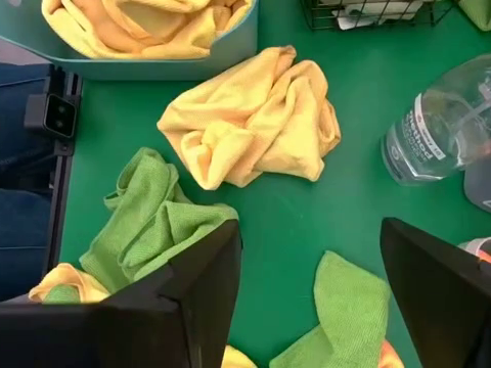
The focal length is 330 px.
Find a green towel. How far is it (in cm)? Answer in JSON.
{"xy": [342, 343], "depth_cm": 33.0}
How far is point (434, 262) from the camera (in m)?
0.075
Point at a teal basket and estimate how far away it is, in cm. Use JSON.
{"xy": [11, 18], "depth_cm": 33.9}
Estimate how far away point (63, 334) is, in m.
0.035
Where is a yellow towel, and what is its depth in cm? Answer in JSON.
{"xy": [249, 126], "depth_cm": 34.9}
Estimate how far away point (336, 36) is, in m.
0.428
